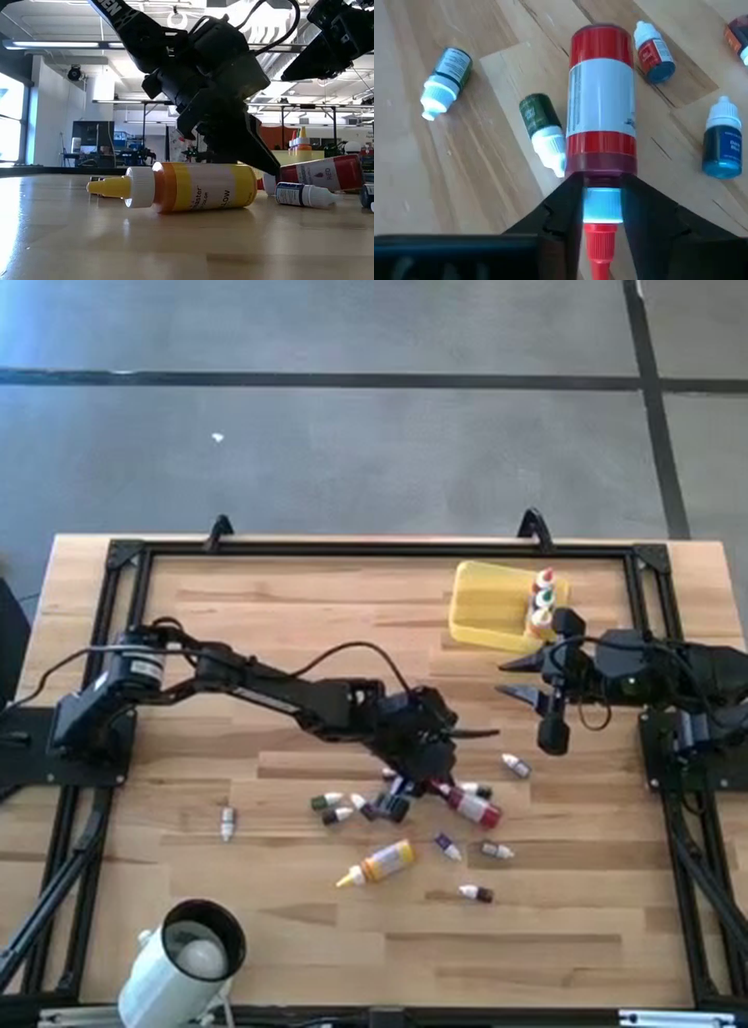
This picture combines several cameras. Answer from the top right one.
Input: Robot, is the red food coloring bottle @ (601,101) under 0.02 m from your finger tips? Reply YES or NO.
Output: NO
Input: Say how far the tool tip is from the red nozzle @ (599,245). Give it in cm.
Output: about 2.4 cm
